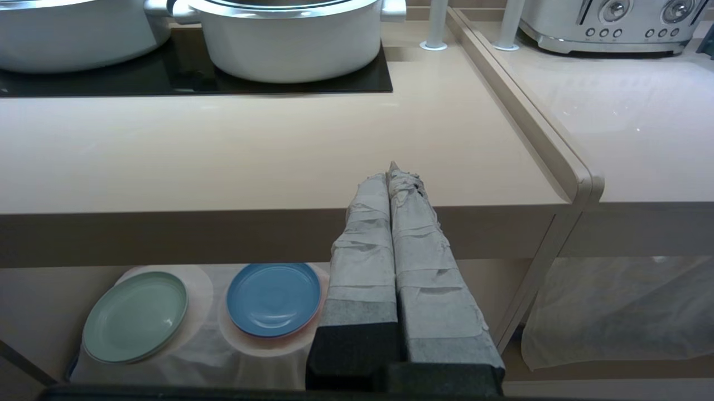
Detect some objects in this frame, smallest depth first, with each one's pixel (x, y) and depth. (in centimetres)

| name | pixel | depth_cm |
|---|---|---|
| silver cooking pot | [273, 41] | 52.0 |
| silver cooking pot | [37, 36] | 55.6 |
| black cooktop | [183, 65] | 63.5 |
| silver toaster | [559, 26] | 66.0 |
| clear plastic sheet | [207, 349] | 68.7 |
| clear plastic sheet | [656, 308] | 68.8 |
| light green plate | [138, 316] | 71.9 |
| blue plate | [263, 300] | 74.4 |

